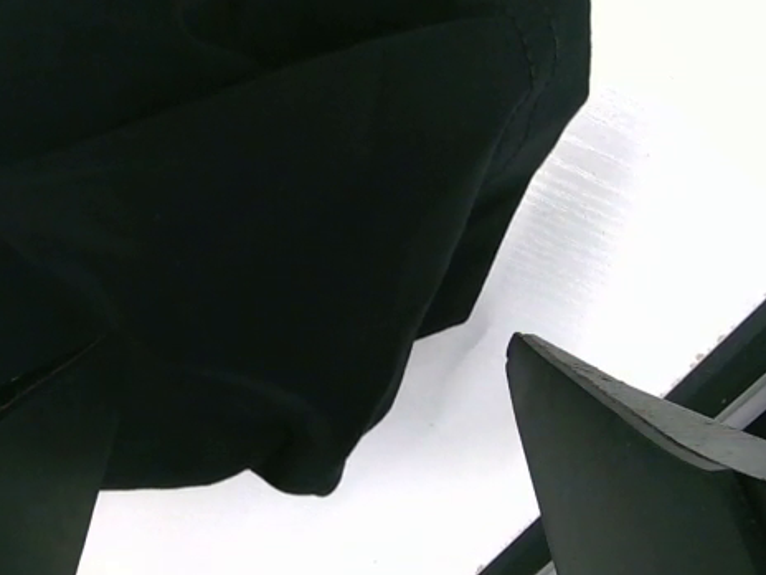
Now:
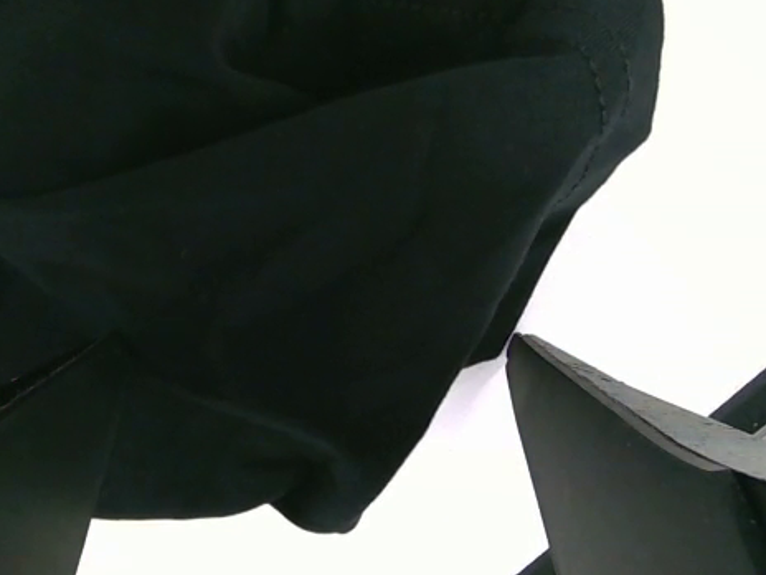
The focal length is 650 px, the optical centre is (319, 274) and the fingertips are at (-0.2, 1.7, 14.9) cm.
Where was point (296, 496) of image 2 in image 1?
[276, 460]
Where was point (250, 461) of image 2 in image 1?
[230, 429]
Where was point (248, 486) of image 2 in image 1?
[230, 453]
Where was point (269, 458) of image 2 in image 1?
[249, 424]
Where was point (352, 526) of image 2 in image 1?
[332, 488]
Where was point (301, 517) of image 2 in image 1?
[282, 482]
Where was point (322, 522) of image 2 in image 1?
[303, 486]
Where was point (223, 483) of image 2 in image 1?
[207, 451]
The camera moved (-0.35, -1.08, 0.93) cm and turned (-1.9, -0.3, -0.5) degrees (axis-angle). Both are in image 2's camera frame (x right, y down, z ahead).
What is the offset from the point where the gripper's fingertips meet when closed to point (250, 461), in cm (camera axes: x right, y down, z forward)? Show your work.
Same point in image 1: (230, 429)
Lens distortion: small
With the camera's turn undone = (230, 429) rotated by (1.9, 0.3, 0.5) degrees = (233, 406)
Parallax in y = 406 - 461 = -55 px
Pixels from centre = 406 - 274 = 132 px
Depth = (focal length × move down - pixels from centre × move ahead) / parallax = (650 × (-1.08) - 132 × 0.93) / (-55) = (-702 - 122.76) / (-55) = -824.76 / (-55) = 15.0 cm
Right of the camera = (x - centre x) × depth / focal length = (250 - 319) × 15.0 / 650 = -1.6 cm
Down from the camera = (y - centre y) × depth / focal length = (461 - 274) × 15.0 / 650 = 4.3 cm
From the fingertips = (right, down, depth) - fingertips = (-1.6, 4.3, 15.0) - (-0.2, 1.7, 14.9) = (-1.4, 2.6, 0.1) cm
Between the fingers? maybe
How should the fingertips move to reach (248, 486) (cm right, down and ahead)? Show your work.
Same point in image 1: (230, 453)
Lens distortion: small
With the camera's turn undone = (230, 453) rotated by (1.9, 0.3, 0.5) degrees = (233, 429)
Parallax in y = 429 - 486 = -57 px
Pixels from centre = 429 - 274 = 155 px
Depth = (focal length × move down - pixels from centre × move ahead) / parallax = (650 × (-1.08) - 155 × 0.93) / (-57) = (-702 - 144.15) / (-57) = -846.15 / (-57) = 14.8 cm
Right of the camera = (x - centre x) × depth / focal length = (248 - 319) × 14.8 / 650 = -1.6 cm
Down from the camera = (y - centre y) × depth / focal length = (486 - 274) × 14.8 / 650 = 4.8 cm
From the fingertips = (right, down, depth) - fingertips = (-1.6, 4.8, 14.8) - (-0.2, 1.7, 14.9) = (-1.4, 3.1, -0.1) cm
Between the fingers? no
